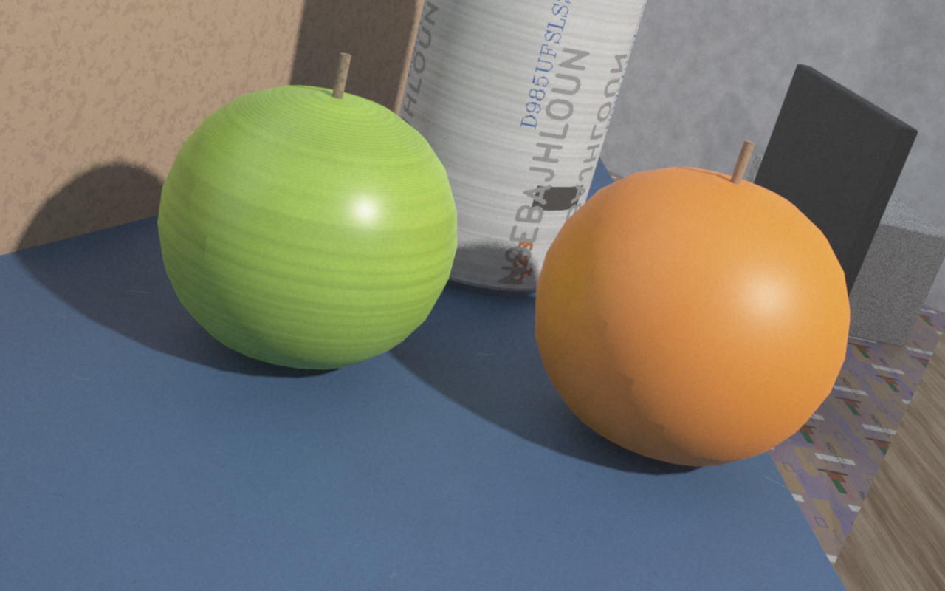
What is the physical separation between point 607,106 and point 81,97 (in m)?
0.151

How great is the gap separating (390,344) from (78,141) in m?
0.108

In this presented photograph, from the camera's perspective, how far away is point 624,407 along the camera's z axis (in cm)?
23.6

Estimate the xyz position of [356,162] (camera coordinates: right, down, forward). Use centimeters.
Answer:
(-2.5, -2.9, 22.9)

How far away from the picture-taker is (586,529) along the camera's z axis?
228 millimetres

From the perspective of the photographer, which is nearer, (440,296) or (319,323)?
(319,323)

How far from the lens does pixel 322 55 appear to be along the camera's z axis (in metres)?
0.374

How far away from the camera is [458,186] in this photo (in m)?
0.317

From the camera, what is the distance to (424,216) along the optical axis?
0.779 ft

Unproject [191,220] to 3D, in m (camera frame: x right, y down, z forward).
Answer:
(-0.061, -0.016, 0.230)

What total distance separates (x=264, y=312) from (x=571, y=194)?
12.9 centimetres

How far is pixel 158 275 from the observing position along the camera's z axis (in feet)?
0.948

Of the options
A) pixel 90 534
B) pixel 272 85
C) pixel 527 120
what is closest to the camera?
pixel 90 534

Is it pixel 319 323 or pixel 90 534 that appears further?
pixel 319 323

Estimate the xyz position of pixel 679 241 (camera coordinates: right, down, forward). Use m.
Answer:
(0.045, -0.012, 0.230)

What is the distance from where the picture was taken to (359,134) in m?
0.234

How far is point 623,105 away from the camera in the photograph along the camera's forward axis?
411.7 cm

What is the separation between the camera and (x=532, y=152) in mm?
312

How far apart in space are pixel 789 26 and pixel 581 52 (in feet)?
12.026

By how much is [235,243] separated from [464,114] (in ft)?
0.349

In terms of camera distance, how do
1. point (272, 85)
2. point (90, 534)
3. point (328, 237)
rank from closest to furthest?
point (90, 534) < point (328, 237) < point (272, 85)

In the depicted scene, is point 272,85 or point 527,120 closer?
point 527,120

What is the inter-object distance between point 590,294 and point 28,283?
0.142m
